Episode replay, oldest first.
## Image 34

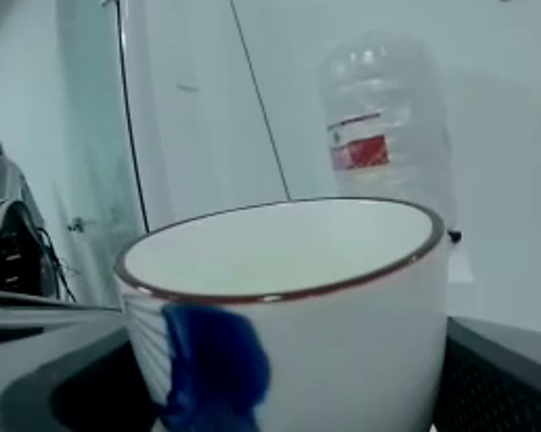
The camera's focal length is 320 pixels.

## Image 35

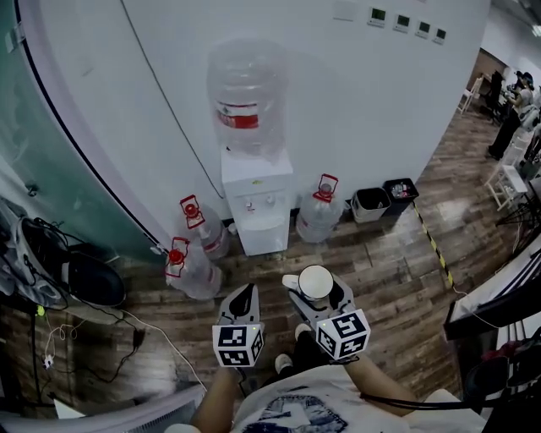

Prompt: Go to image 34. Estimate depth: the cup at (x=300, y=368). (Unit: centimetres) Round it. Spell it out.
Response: Seven centimetres

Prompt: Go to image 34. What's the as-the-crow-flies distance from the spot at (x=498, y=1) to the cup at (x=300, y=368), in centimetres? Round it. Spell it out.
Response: Ninety-two centimetres

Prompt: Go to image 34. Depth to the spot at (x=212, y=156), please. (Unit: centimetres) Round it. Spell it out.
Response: One hundred two centimetres

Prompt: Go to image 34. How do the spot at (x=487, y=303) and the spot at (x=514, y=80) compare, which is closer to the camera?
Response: The spot at (x=514, y=80)

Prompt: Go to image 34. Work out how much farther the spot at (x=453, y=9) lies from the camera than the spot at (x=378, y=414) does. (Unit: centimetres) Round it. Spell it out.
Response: Fifty-three centimetres

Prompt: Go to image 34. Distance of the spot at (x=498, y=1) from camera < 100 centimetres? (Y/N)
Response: Y

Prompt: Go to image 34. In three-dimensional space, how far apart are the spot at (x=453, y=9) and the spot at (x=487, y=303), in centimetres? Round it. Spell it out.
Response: Seventy-nine centimetres

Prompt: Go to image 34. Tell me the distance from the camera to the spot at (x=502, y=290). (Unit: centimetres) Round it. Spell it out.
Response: Seventy-four centimetres

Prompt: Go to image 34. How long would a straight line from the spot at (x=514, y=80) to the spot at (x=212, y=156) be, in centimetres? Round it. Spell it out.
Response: Ninety centimetres

